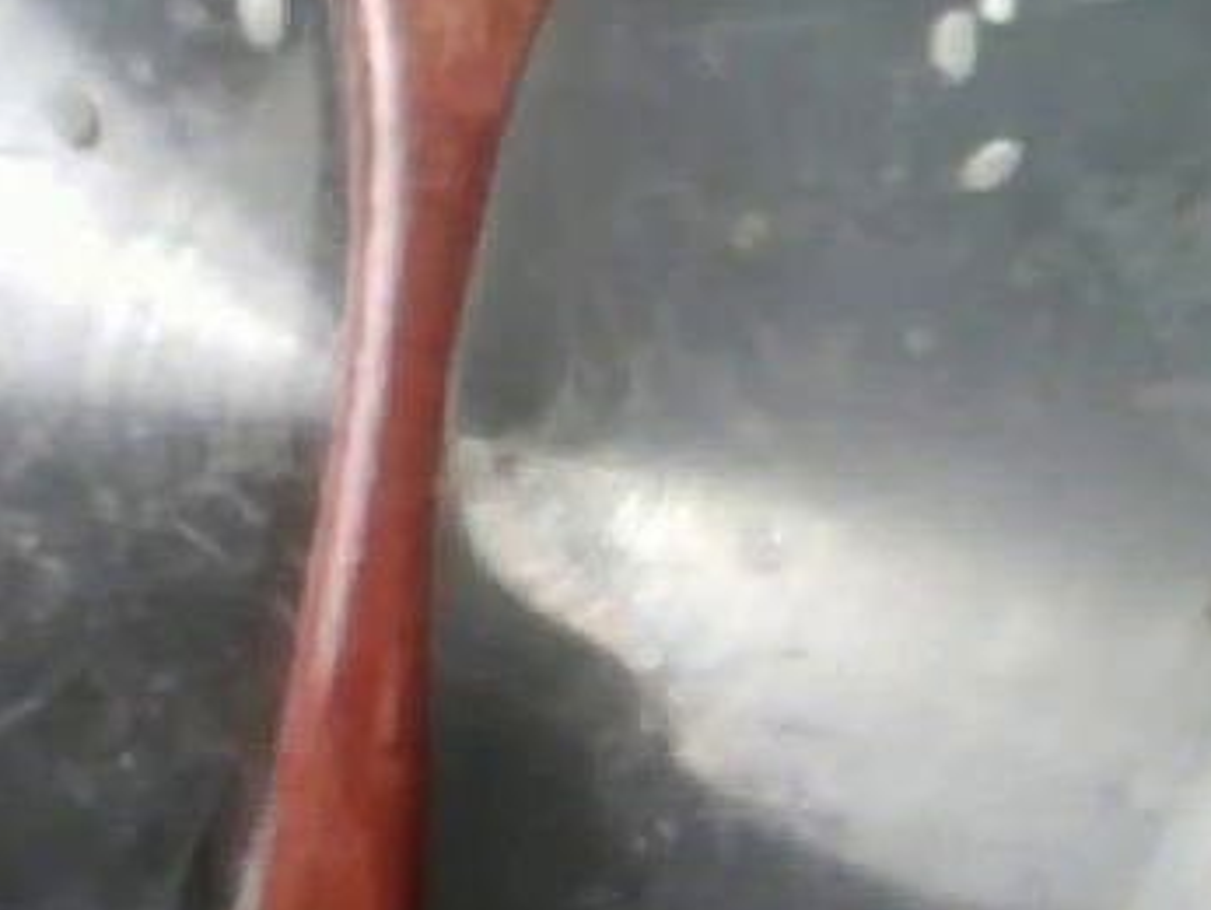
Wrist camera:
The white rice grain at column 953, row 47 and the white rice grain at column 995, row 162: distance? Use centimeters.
0.9 centimetres
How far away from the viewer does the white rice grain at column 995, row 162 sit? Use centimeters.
12.9 centimetres
